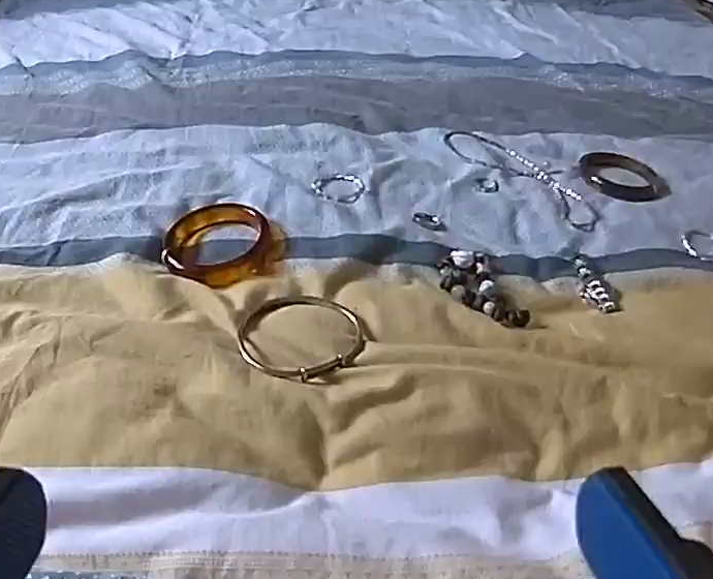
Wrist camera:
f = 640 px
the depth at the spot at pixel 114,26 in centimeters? 88.1 centimetres
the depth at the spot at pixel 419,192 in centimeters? 49.0 centimetres
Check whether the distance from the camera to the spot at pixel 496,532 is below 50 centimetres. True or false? true
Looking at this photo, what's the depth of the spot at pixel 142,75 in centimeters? 69.2 centimetres
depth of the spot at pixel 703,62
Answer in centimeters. 85.2 centimetres
